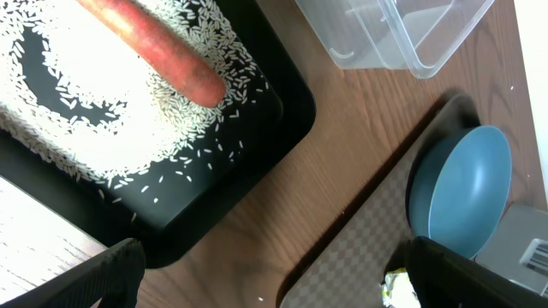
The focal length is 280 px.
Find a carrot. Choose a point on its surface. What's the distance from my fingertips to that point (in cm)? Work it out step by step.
Where the fingertips would meet: pixel (273, 253), depth ≈ 9.5 cm
Carrot: pixel (180, 65), depth ≈ 18.9 cm
Ahead = object depth - fingertip depth = 18.9 - 9.5 = 9.4 cm
Right of the fingertips ≈ -6.4 cm
Down from the fingertips ≈ -9.5 cm
Total distance = √(ahead² + right² + down²) = √(9.4² + (-6.4)² + (-9.5)²) = 14.8 cm
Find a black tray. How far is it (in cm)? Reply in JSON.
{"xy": [169, 232], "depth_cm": 22.6}
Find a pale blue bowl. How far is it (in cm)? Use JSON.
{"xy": [463, 176], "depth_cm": 42.7}
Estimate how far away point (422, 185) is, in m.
0.351
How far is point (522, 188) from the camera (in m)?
0.573
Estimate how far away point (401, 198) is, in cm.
37.0
